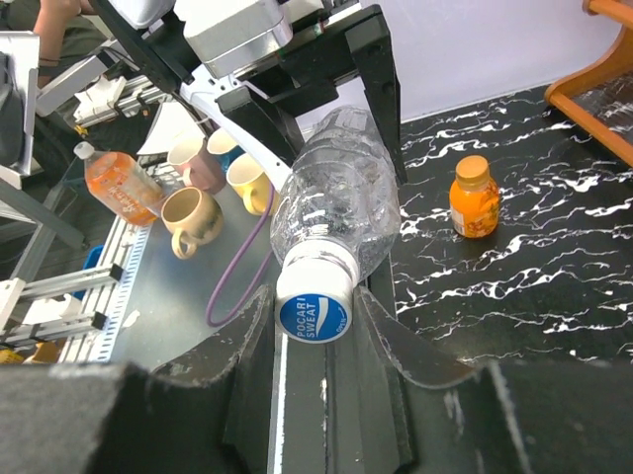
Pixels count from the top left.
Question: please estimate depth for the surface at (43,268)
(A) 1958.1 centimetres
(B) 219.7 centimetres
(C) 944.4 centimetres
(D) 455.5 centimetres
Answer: B

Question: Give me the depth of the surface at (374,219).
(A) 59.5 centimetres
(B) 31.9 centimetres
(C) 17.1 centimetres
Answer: C

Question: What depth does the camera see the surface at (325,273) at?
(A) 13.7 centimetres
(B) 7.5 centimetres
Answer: A

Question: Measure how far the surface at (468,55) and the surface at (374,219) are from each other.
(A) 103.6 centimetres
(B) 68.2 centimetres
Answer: B

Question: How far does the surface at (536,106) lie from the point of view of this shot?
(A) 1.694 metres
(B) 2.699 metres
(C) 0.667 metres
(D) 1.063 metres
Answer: C

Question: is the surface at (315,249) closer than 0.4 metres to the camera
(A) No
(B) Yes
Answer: B

